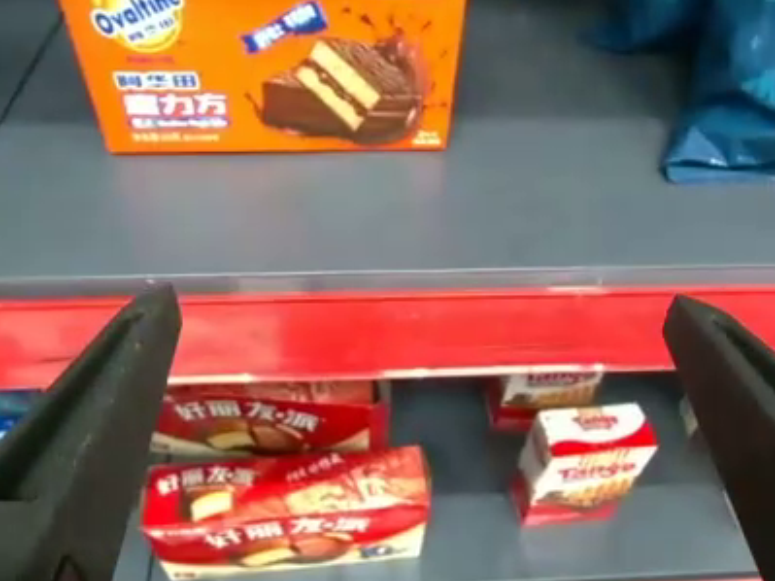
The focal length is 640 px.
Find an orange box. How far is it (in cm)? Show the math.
Location: (257, 68)
Edges: (80, 68), (457, 68)
Size in the image = 457 - 80 = 377 px
Physical size ≈ 16.9 cm
Distance from the camera = focal length · physical size / size in the image = 640 · 16.9 / 377 = 28.7 cm
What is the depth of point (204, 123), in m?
0.305
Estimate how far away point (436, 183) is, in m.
0.307
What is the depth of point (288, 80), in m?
0.292
